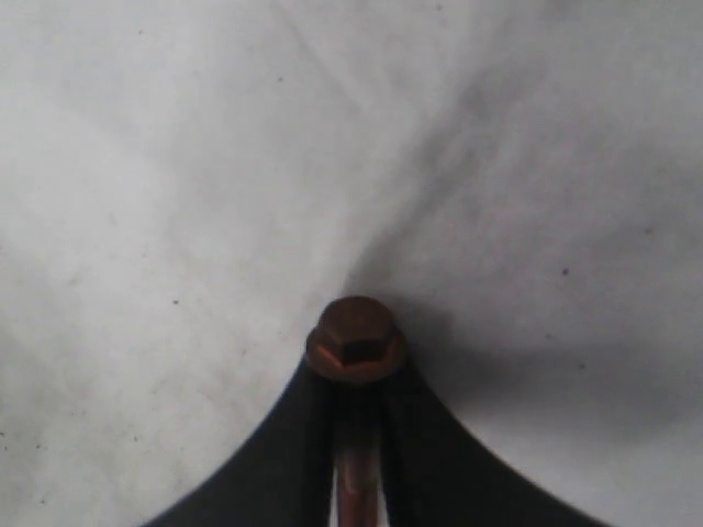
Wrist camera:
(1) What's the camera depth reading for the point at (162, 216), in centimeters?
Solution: 12.9 cm
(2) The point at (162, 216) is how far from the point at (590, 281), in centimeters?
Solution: 9.5 cm
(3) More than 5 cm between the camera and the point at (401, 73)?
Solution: yes
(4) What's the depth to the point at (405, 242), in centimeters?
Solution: 10.8 cm
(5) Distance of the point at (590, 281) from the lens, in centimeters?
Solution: 9.8 cm
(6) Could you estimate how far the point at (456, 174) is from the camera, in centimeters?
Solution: 9.9 cm
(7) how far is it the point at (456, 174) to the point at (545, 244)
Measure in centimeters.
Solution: 2.1 cm
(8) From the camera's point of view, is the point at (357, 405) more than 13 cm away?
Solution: no
